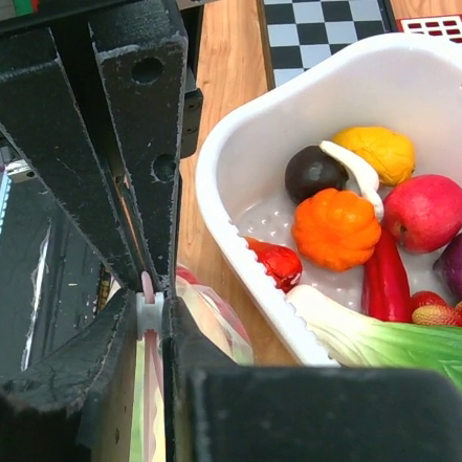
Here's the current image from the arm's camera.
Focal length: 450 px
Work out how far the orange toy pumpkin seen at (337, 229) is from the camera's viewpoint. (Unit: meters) about 0.414 m
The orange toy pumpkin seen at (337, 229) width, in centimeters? about 7.5 cm
